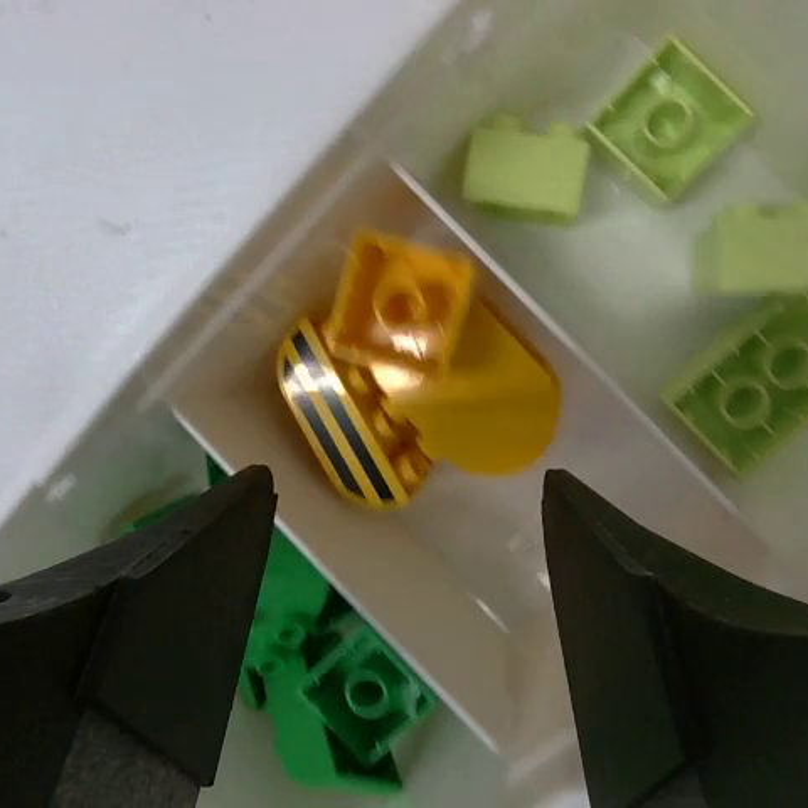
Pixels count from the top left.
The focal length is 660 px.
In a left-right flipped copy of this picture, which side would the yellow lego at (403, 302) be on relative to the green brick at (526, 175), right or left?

Right

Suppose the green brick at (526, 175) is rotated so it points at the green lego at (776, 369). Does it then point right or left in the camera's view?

Right

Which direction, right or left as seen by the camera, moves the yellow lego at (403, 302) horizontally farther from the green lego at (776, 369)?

Left

